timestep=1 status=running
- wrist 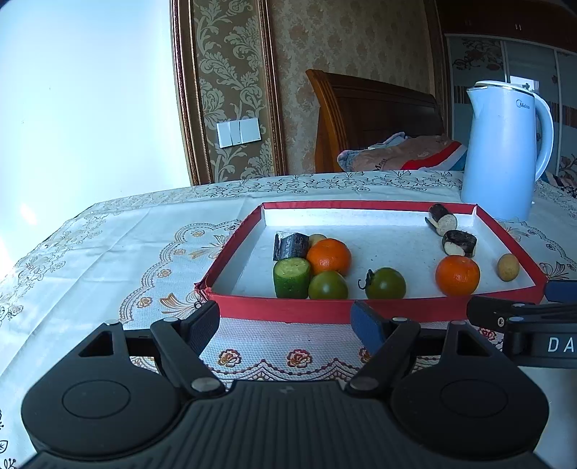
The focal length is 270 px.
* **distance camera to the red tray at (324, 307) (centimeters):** 19.5
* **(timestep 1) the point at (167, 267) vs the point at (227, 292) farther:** point at (167, 267)
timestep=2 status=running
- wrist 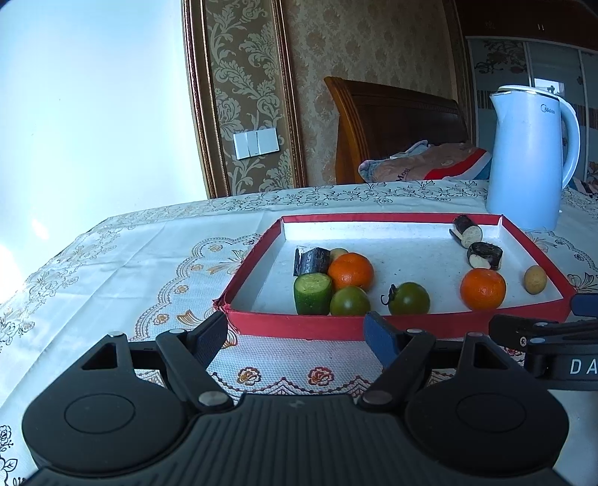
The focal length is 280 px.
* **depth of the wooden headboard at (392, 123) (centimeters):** 132.3
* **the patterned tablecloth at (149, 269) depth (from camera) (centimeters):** 35.4
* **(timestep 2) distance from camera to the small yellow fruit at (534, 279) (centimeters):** 20.3
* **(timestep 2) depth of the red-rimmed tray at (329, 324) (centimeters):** 19.9
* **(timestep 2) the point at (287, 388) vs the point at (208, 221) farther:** point at (208, 221)
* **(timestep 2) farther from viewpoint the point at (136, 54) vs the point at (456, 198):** point at (136, 54)
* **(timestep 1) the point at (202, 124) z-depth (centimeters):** 80.9
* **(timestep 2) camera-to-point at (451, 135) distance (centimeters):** 188.7
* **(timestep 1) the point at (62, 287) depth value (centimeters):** 27.6
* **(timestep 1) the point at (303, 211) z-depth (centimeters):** 36.5
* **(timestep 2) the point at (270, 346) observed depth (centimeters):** 21.6
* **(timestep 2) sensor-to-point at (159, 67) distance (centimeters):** 65.8
